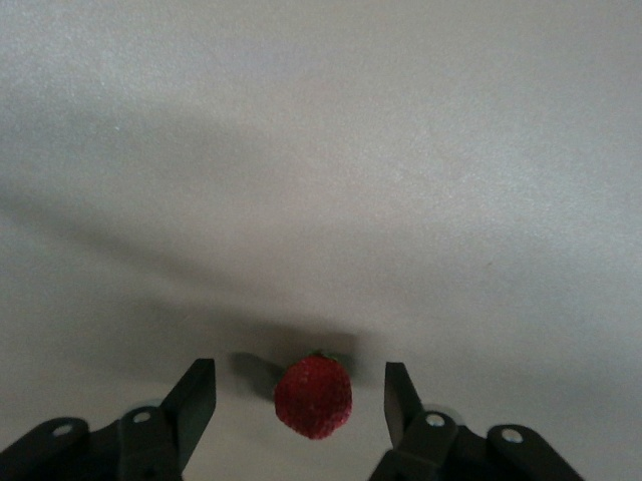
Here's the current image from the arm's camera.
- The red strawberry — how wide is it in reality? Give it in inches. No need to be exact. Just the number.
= 1
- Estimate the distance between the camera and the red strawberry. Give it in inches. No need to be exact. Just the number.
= 6
